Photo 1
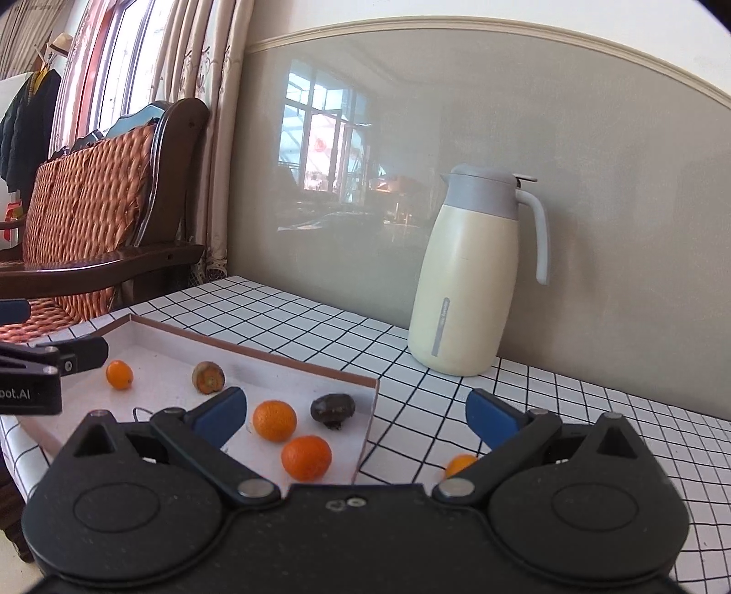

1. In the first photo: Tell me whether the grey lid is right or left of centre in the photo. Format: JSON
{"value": "right"}
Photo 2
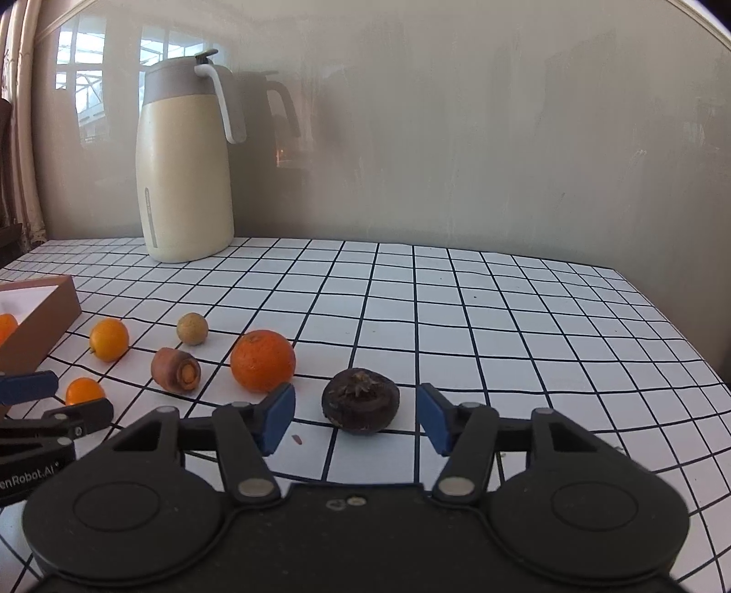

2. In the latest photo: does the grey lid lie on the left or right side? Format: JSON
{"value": "left"}
